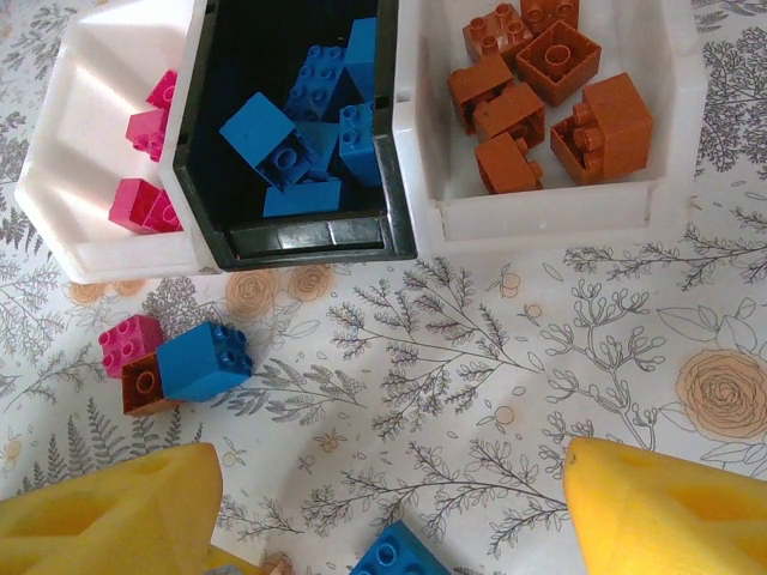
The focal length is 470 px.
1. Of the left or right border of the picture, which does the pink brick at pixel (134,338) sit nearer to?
Left.
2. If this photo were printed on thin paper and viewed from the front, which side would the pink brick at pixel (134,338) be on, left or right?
Left.
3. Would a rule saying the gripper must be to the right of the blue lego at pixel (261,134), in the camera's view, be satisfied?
Yes.
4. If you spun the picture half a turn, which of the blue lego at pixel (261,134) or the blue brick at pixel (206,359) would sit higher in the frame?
The blue brick.
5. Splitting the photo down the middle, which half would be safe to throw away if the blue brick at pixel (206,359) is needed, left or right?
Right.
